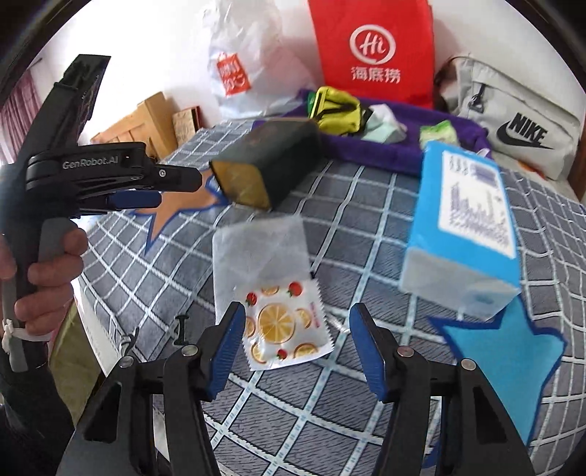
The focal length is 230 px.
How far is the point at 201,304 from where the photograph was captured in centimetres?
18.0

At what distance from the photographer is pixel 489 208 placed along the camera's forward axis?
0.123 metres

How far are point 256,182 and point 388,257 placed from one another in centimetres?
14.0

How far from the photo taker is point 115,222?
0.294 meters

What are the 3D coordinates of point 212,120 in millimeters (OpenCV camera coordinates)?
(-328, -495, 721)

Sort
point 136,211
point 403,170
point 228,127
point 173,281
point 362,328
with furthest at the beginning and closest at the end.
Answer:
1. point 228,127
2. point 136,211
3. point 403,170
4. point 173,281
5. point 362,328

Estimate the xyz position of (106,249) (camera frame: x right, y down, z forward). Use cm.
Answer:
(-29.5, 0.1, 25.5)

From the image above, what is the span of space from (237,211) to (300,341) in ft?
0.538

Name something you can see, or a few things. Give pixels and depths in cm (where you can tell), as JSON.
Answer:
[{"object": "clear plastic pouch", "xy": [282, 322]}, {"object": "checked bedspread", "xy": [330, 403], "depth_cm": 12.1}]

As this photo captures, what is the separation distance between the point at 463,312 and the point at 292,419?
0.479 feet

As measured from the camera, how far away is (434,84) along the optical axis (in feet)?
0.932

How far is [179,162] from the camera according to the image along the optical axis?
1.240ft

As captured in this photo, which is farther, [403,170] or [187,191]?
[403,170]

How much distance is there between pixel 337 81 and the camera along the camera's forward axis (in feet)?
1.201

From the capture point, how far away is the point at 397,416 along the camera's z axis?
4.3 cm

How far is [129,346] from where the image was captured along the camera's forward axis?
0.511 ft

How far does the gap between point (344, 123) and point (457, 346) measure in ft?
0.955
